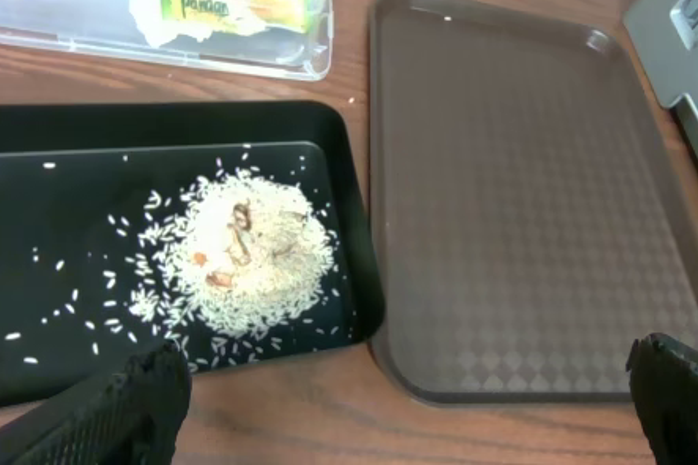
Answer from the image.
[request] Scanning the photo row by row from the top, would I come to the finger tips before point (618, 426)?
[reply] Yes.
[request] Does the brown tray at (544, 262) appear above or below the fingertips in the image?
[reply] The brown tray at (544, 262) appears above the fingertips in the image.
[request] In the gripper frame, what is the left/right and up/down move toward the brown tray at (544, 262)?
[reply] The gripper should go 114 mm to the right and 171 mm down.
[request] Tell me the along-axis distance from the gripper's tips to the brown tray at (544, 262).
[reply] 278 mm or so.
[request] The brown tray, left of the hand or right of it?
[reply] right
